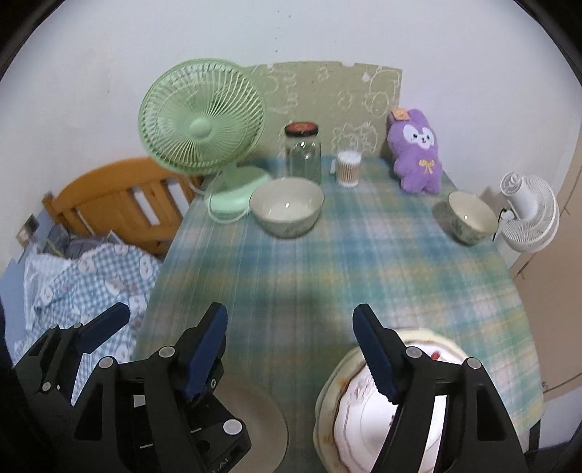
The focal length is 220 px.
Camera distance of the spot at (x=104, y=190)? Answer in a sentence.
The distance between the lens and the spot at (x=104, y=190) is 59.0 cm.
Compute the depth of the spot at (x=319, y=387) in camera coordinates. Answer in a sentence.
From the viewpoint of this photo, the spot at (x=319, y=387) is 23.5 cm away.
In terms of distance from the camera, by what margin does the spot at (x=113, y=170) exceed the spot at (x=248, y=317)? Answer in a sentence.
The spot at (x=113, y=170) is farther from the camera than the spot at (x=248, y=317) by 22.7 cm.
For the spot at (x=255, y=231) and the spot at (x=352, y=307), whose distance to the camera is larger? Answer in a sentence.
Seen from the camera, of the spot at (x=255, y=231) and the spot at (x=352, y=307) the further one is the spot at (x=255, y=231).
